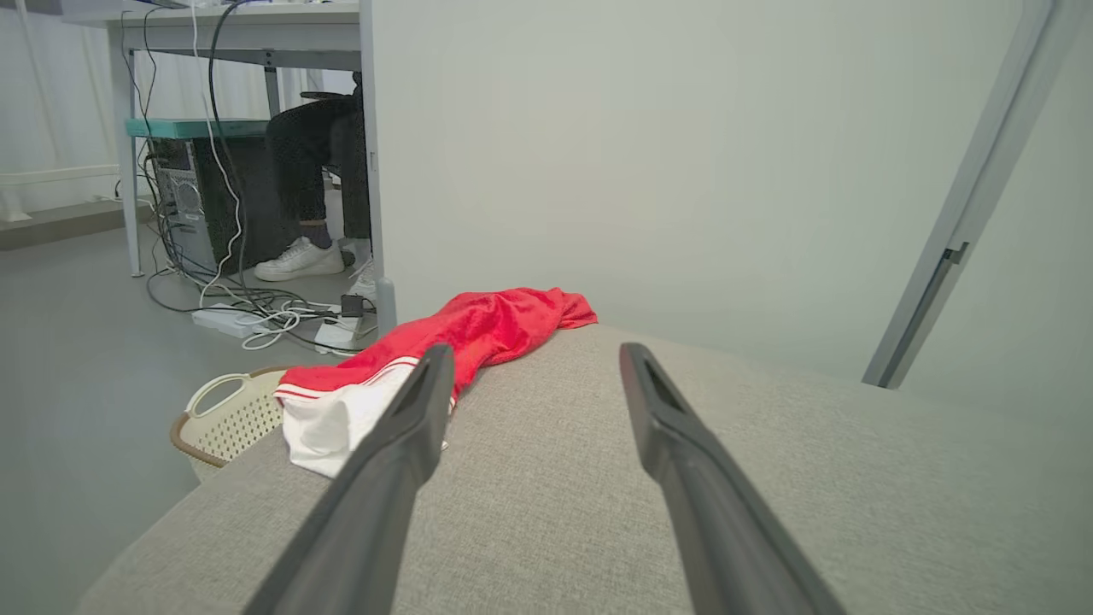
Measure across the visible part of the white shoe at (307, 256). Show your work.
Physical size ≈ 28.0 cm
Opposite edges: (259, 263), (340, 252)
Size in pixels = √((340 − 259)² + (263 − 252)²) = 82 px
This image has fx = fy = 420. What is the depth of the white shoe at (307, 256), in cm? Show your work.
Distance = focal length × physical size / size in pixels = 420 × 28.0 / 82 = 143.4 cm
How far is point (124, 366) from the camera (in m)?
0.944
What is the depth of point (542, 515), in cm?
25.1
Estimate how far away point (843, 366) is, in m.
0.701
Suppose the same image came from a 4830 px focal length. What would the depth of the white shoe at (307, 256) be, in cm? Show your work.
Distance = focal length × physical size / size in pixels = 4830 × 28.0 / 82 = 1649.3 cm
